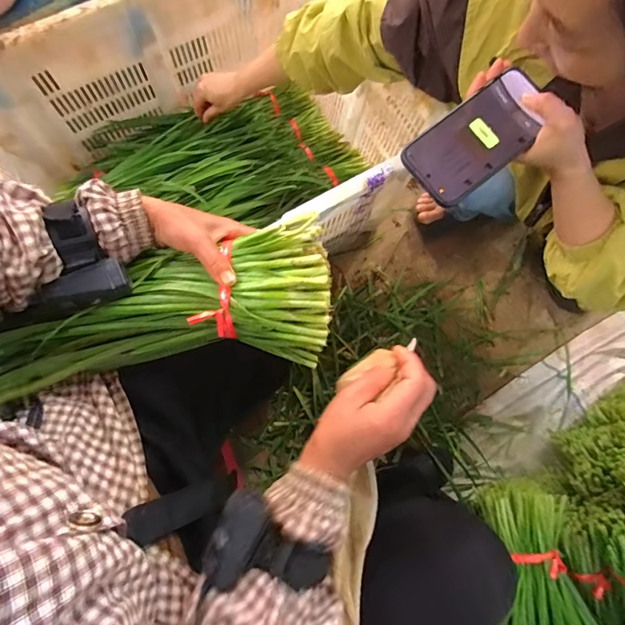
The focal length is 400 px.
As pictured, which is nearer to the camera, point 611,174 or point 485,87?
point 485,87

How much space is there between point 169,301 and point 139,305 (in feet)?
0.095

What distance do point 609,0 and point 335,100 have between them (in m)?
0.684

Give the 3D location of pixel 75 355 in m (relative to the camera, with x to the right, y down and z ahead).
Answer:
(-0.223, 0.040, 0.373)

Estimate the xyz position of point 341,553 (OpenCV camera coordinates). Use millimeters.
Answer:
(27, 225, 371)

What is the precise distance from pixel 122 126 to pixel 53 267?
1.887ft

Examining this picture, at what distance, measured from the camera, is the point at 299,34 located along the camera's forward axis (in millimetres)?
580

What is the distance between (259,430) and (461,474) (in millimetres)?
421

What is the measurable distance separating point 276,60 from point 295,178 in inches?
7.27

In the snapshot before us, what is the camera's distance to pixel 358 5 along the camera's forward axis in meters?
0.535

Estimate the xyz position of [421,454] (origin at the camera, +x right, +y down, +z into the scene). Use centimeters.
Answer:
(21.3, 27.9, 77.9)

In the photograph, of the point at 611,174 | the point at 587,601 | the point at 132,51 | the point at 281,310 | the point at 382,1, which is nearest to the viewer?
the point at 281,310

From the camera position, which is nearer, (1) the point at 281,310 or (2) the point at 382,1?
(1) the point at 281,310

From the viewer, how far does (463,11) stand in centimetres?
46.8

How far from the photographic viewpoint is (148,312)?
14.70 inches

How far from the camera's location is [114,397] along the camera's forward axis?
40.5cm

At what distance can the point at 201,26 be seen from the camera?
707 millimetres

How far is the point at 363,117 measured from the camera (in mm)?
792

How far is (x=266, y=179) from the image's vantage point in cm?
72.9

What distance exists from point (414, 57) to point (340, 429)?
0.498 meters

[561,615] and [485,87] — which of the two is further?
[561,615]

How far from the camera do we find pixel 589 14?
273mm

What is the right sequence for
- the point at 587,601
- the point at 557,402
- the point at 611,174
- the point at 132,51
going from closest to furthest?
the point at 611,174 → the point at 587,601 → the point at 132,51 → the point at 557,402
